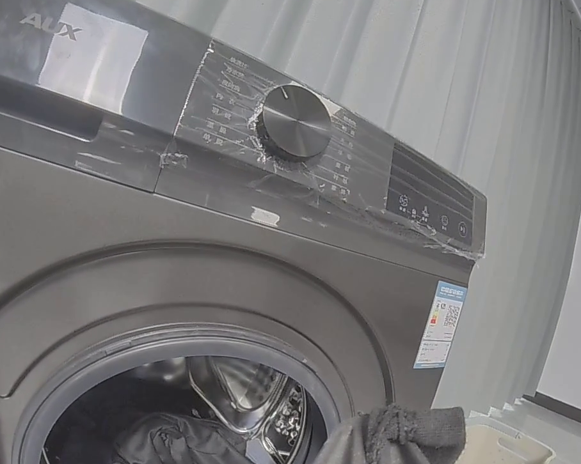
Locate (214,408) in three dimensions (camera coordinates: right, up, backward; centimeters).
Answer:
(-14.9, -31.9, -57.0)

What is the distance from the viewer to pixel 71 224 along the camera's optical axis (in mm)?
208

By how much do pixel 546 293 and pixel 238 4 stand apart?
216.3cm

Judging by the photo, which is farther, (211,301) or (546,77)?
(546,77)

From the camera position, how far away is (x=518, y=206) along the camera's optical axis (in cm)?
136.8

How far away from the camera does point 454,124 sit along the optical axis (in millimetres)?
1083

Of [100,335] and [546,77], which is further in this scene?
[546,77]

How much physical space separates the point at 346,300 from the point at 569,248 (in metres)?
2.397

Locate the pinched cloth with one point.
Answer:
[407,425]

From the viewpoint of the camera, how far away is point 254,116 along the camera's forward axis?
24.8 cm

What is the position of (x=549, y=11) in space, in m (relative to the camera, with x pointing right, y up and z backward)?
(1.591, 1.490, -1.497)

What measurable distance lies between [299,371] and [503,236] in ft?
4.634

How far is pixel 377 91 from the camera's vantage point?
93.4cm

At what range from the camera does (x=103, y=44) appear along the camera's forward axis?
0.199 meters

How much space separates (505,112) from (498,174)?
1.010 ft

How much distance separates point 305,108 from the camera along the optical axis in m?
0.254

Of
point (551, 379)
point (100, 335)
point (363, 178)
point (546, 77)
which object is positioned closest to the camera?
point (100, 335)

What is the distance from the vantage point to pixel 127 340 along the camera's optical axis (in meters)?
0.233
